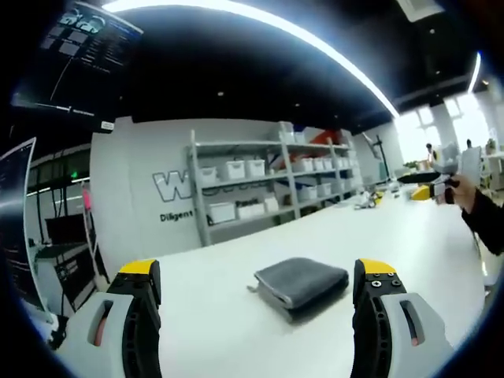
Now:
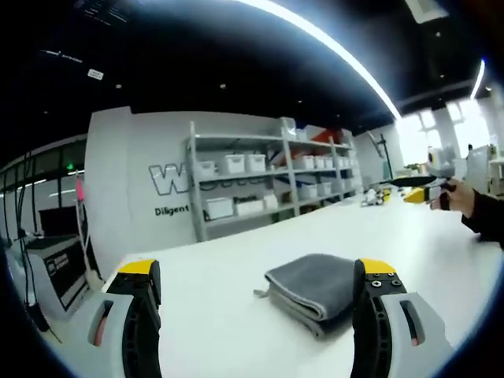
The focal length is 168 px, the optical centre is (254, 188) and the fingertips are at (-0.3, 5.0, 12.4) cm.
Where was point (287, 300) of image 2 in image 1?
[269, 294]
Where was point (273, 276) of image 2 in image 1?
[261, 275]
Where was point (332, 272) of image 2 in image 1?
[305, 273]
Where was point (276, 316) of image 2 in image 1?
[262, 306]
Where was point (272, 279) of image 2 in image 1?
[259, 279]
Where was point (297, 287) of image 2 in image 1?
[276, 284]
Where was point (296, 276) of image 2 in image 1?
[278, 275]
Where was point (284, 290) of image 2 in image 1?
[267, 286]
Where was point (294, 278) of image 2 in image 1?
[276, 277]
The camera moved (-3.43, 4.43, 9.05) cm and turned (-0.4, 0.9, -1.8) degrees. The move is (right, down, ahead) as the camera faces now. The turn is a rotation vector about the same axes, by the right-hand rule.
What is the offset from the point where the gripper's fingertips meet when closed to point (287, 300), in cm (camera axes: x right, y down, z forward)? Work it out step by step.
Same point in image 1: (269, 294)
Lens distortion: too large to triangulate
Depth ≈ 22.5 cm
Right of the camera ≈ 5.3 cm
Down from the camera ≈ 18.1 cm
From the fingertips = (right, down, depth) − fingertips = (5.3, 18.1, 22.5) − (-0.3, 5.0, 12.4) = (5.6, 13.1, 10.1) cm
Between the fingers? no
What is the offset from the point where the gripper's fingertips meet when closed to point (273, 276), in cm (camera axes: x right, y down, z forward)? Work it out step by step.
Same point in image 1: (261, 275)
Lens distortion: too large to triangulate
Depth ≈ 29.3 cm
Right of the camera ≈ 3.6 cm
Down from the camera ≈ 16.9 cm
From the fingertips = (right, down, depth) − fingertips = (3.6, 16.9, 29.3) − (-0.3, 5.0, 12.4) = (3.9, 11.9, 16.9) cm
Between the fingers? no
